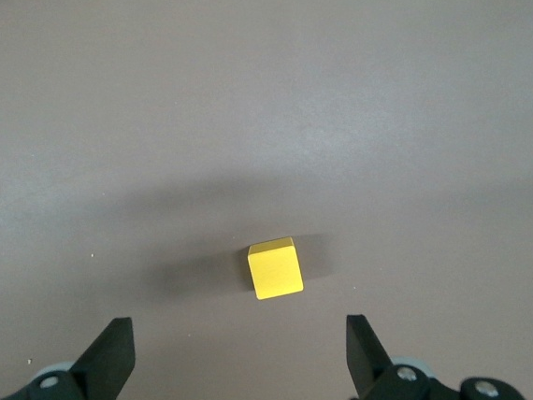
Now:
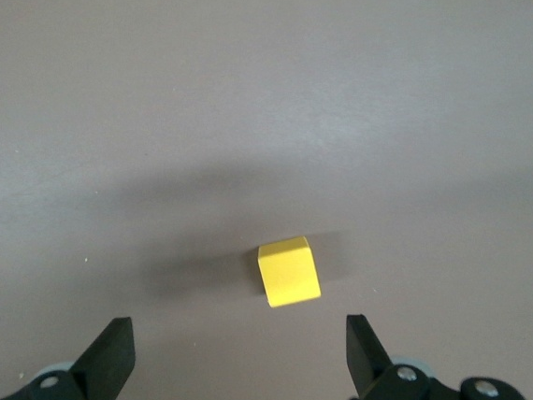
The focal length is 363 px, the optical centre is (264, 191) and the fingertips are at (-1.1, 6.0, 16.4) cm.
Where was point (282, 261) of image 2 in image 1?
[269, 259]
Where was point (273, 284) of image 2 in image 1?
[261, 280]
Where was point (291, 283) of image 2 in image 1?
[277, 279]
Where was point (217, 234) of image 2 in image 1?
[212, 234]
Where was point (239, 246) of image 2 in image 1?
[232, 245]
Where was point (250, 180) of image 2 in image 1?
[242, 186]
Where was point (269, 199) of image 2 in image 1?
[260, 203]
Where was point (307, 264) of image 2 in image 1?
[291, 261]
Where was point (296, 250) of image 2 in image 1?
[282, 249]
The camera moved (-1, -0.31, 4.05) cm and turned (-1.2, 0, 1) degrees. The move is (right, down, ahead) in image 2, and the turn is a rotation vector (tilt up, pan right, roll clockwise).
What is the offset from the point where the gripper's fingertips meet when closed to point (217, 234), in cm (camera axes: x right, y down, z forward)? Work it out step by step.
In image 1: (212, 234)
Lens distortion: small
Corrected for the turn = (212, 234) rotated by (1.2, 0, -1) degrees = (213, 227)
Disparity in y = 227 - 234 = -7 px, too small to triangulate
Depth by eye ≈ 38.5 cm
Right of the camera = (x - centre x) * depth / focal length = (217 - 264) * 38.5 / 363 = -5.0 cm
Down from the camera = (y - centre y) * depth / focal length = (234 - 191) * 38.5 / 363 = 4.6 cm
Offset = (right, down, depth) - fingertips = (-5.0, 4.6, 38.5) - (-1.1, 6.0, 16.4) = (-3.9, -1.4, 22.1) cm
Between the fingers? no
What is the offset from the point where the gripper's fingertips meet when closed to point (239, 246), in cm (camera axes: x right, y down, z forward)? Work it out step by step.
In image 1: (232, 245)
Lens distortion: small
Corrected for the turn = (232, 245) rotated by (1.2, 0, -1) degrees = (233, 238)
Disparity in y = 238 - 246 = -8 px, too small to triangulate
Depth by eye ≈ 38.6 cm
Right of the camera = (x - centre x) * depth / focal length = (239 - 264) * 38.6 / 363 = -2.7 cm
Down from the camera = (y - centre y) * depth / focal length = (246 - 191) * 38.6 / 363 = 5.8 cm
Offset = (right, down, depth) - fingertips = (-2.7, 5.8, 38.6) - (-1.1, 6.0, 16.4) = (-1.6, -0.2, 22.2) cm
Between the fingers? no
